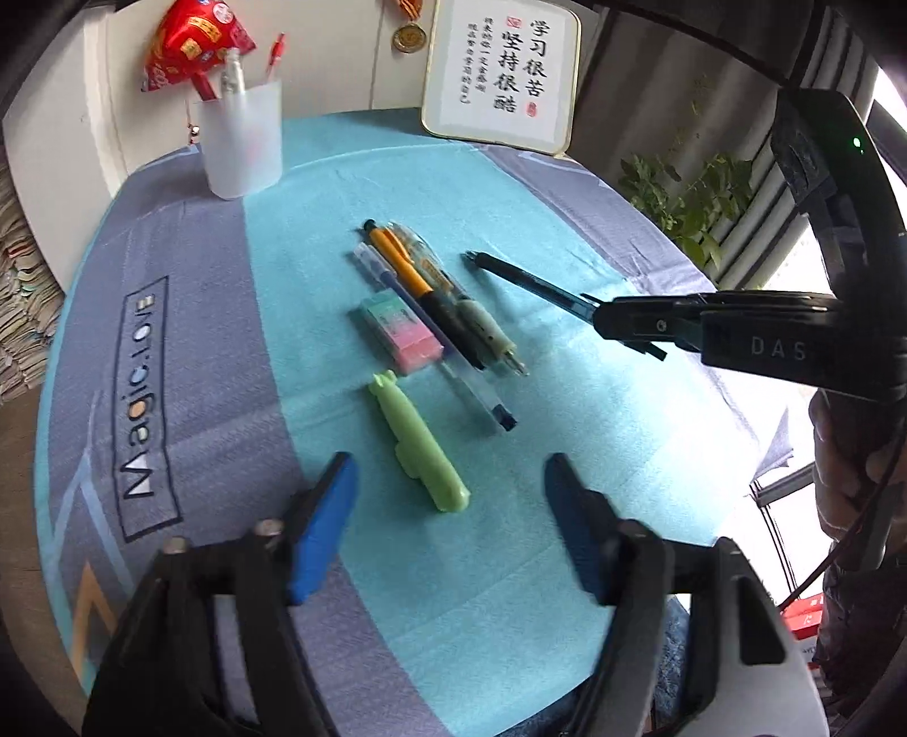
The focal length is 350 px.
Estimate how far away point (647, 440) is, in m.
0.169
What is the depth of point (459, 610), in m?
0.110
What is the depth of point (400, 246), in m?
0.203
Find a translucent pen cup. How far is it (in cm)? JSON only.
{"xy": [241, 139], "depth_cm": 18.4}
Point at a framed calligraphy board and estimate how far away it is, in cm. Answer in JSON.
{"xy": [502, 72], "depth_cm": 30.3}
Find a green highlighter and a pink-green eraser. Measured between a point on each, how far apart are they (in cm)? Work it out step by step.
Green highlighter: pixel (416, 443), depth ≈ 13.6 cm
Pink-green eraser: pixel (401, 333), depth ≈ 16.3 cm
Difference across the image ≈ 4.8 cm
Depth difference = 16.3 - 13.6 = 2.7 cm
Straight-line distance = sqrt(difference across the image^2 + depth difference^2) = sqrt(4.8^2 + 2.7^2) = 5.5 cm
